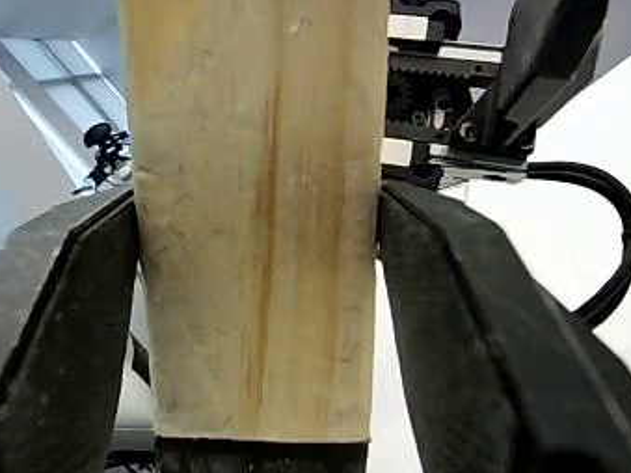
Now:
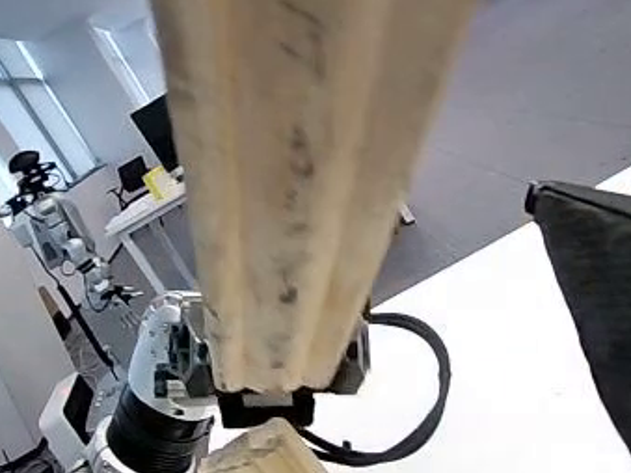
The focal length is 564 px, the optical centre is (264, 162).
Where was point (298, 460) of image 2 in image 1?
moved
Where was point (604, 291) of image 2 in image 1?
on the gripper
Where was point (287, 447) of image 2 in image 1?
moved
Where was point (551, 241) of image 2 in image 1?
on the gripper
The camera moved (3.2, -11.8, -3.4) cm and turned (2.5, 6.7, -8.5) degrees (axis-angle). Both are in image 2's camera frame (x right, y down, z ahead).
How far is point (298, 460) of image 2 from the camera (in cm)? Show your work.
In image 1: it moved, so can't triangulate
Estimated depth ≈ 19.0 cm
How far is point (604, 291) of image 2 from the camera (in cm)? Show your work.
In image 1: it moves with the camera, so can't triangulate
Estimated depth ≈ 7.7 cm
